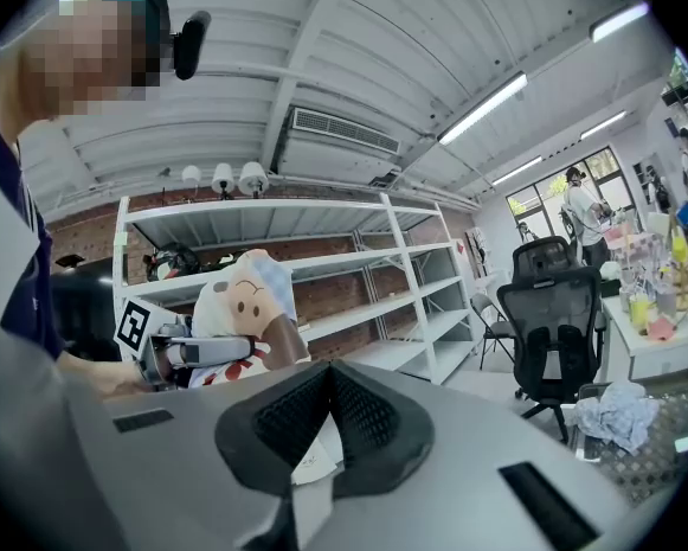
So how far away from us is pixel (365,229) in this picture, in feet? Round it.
about 7 ft
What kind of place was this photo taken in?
An indoor workshop or office
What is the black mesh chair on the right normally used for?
It is used for sitting on, usually at a desk.
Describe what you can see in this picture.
A gripper with dark, textured fingers is in the foreground, and a person on the left is beside a second device with a black and white square marker, next to a cloth printed with a cartoon face. Behind them are large white shelves against a brick wall. On the right are black mesh office chairs, a cluttered desk and another person standing near the windows.
